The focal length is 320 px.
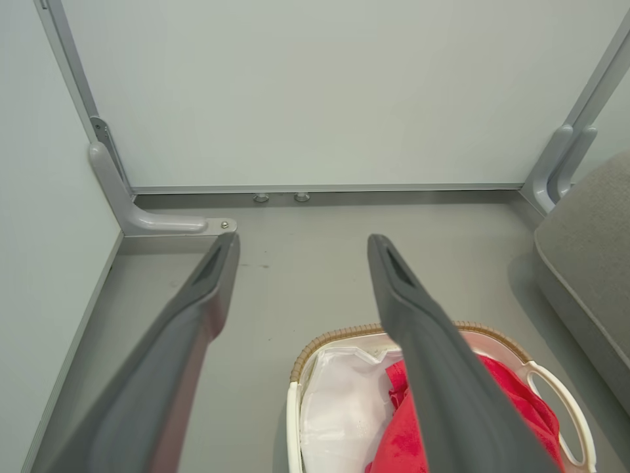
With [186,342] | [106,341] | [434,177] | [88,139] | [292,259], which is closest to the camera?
[186,342]

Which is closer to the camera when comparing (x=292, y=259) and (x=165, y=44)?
(x=165, y=44)

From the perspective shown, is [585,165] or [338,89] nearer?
[338,89]

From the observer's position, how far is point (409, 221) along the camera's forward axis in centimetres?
79.2

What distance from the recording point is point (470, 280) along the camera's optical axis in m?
0.677

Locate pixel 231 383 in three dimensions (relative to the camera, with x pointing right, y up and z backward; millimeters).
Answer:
(-125, -224, -487)

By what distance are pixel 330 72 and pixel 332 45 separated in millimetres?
44

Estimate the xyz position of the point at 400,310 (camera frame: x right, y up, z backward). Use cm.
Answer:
(2.2, -1.9, -8.4)

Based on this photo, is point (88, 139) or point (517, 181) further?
point (517, 181)

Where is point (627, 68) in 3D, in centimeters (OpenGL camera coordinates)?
(62.5, 33.5, -63.2)

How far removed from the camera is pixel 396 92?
0.599 m

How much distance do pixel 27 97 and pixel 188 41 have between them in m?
0.252

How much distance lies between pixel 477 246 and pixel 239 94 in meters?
0.605

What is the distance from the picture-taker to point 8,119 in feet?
0.983

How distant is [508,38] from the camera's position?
558 mm

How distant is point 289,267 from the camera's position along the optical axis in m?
0.655

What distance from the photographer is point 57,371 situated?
0.383 meters

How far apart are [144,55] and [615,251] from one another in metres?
0.763

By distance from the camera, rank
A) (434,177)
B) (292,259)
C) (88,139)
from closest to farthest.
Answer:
1. (88,139)
2. (292,259)
3. (434,177)

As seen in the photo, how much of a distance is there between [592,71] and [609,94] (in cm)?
8.5

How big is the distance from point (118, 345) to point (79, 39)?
1.608 feet

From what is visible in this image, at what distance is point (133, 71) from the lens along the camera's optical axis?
50.1cm

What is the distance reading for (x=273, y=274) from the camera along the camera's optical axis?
2.095 feet
